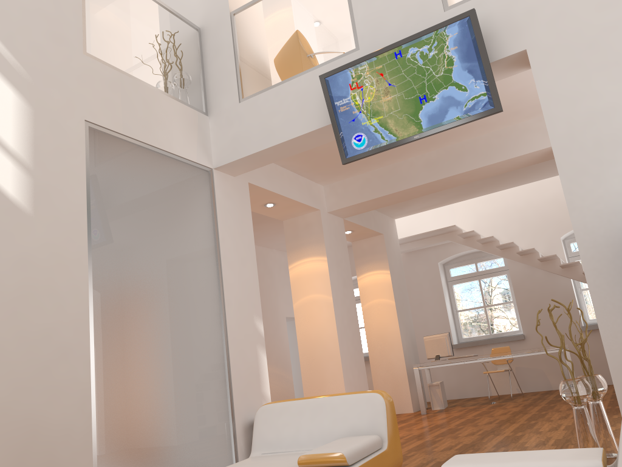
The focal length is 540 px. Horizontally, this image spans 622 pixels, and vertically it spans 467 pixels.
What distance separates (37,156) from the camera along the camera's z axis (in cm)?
387

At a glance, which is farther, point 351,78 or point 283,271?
point 283,271

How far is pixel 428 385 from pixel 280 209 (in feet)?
12.9

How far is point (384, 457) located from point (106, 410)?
6.89 ft

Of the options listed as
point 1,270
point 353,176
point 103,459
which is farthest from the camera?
point 353,176

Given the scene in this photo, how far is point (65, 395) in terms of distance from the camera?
11.9 ft

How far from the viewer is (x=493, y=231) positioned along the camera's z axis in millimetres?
10344

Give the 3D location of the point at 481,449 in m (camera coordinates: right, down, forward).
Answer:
(1.47, 1.85, 4.63)

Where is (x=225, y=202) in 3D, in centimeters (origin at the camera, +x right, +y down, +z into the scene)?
(-90, -32, 567)

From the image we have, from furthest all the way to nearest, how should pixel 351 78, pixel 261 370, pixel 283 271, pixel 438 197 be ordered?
1. pixel 283 271
2. pixel 438 197
3. pixel 261 370
4. pixel 351 78

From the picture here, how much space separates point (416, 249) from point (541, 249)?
2.26 meters

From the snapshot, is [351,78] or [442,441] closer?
[351,78]

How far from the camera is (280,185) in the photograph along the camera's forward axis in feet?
22.1

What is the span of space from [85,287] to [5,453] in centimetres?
119

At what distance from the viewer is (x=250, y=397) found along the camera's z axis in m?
5.27

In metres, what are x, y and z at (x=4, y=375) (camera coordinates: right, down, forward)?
(-1.88, 0.87, 3.31)

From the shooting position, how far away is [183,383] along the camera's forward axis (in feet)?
15.0

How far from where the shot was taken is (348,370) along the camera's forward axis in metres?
7.12

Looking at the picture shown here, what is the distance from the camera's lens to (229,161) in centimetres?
553

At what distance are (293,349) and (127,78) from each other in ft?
26.6

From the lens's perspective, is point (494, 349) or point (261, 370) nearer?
point (261, 370)

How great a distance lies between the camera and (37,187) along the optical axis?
381cm

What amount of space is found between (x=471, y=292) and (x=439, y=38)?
9.09m
